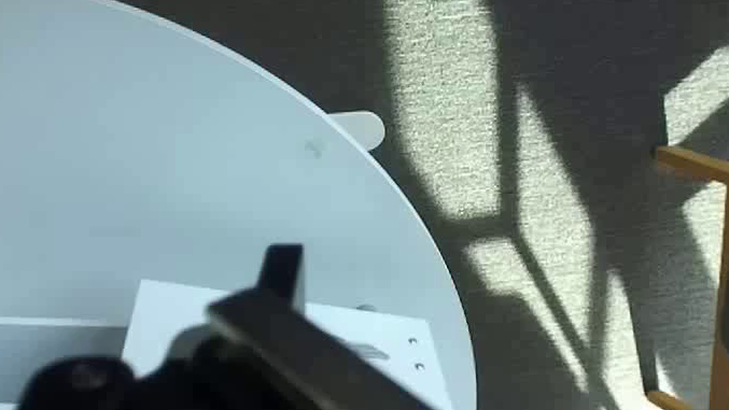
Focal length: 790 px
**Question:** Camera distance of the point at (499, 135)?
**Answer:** 164 cm

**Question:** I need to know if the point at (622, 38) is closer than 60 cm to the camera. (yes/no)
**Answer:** no

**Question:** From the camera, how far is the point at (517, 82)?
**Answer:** 159 cm

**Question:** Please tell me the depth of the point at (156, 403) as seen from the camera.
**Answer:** 11 cm

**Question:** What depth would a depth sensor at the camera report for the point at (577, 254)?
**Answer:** 181 cm

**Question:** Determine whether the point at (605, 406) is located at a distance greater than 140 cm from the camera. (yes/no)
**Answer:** yes

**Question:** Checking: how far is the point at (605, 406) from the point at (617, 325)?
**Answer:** 25 cm

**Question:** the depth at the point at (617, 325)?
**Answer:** 192 cm

